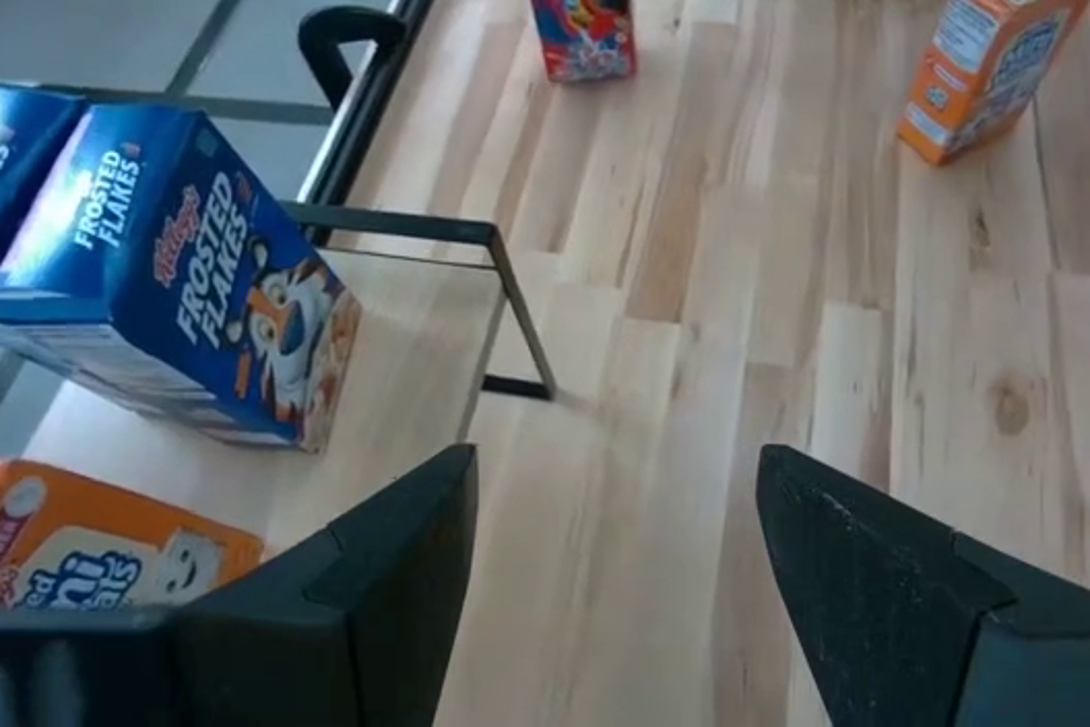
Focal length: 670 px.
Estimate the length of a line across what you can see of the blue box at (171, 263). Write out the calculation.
True size ≈ 12.2 cm
Edges: (41, 194), (347, 357)
Apparent size = sqrt((347 - 41)^2 + (357 - 194)^2) = 347 px
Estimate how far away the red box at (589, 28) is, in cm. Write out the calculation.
True size ≈ 7.1 cm
Edges: (539, 33), (632, 25)
Apparent size = sqrt((632 - 539)^2 + (33 - 25)^2) = 93 px
Distance from the camera = focal length * true size / apparent size = 670 * 7.1 / 93 = 51.2 cm
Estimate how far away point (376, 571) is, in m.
0.065
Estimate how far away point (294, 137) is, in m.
1.817
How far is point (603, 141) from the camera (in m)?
0.521
